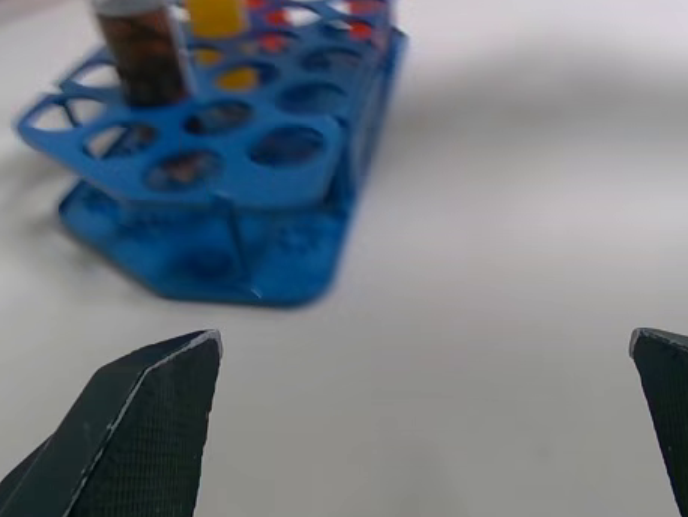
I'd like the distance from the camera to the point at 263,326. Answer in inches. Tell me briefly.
Roughly 8.2 inches from the viewpoint.
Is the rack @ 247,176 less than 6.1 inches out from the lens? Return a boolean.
false
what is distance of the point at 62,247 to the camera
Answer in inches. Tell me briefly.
10.0 inches from the camera.
